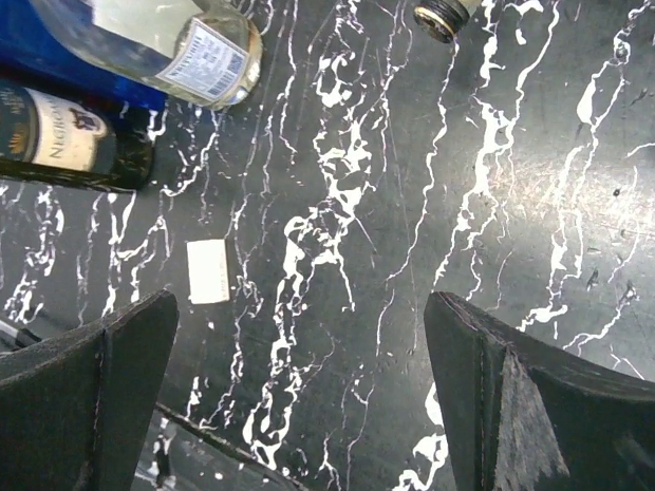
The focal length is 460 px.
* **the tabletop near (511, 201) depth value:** 0.313 m
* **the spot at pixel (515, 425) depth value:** 0.083 m
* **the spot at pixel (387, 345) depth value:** 0.349 m
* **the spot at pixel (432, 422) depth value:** 0.335 m
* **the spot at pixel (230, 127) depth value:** 0.410 m
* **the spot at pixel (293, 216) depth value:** 0.383 m
